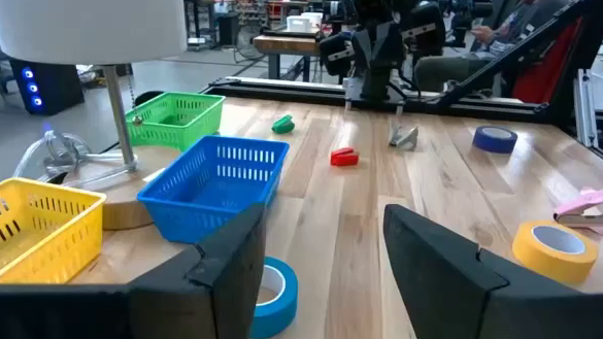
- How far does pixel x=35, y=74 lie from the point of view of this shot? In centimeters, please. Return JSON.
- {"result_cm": 250.8}
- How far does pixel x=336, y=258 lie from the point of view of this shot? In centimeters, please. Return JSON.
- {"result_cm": 33.0}
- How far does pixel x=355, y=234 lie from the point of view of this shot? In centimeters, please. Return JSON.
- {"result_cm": 36.3}
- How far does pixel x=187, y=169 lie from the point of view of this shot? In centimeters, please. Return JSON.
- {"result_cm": 37.8}
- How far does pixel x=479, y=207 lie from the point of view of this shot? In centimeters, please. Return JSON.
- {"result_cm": 42.0}
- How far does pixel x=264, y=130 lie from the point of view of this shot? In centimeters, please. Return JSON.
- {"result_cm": 61.2}
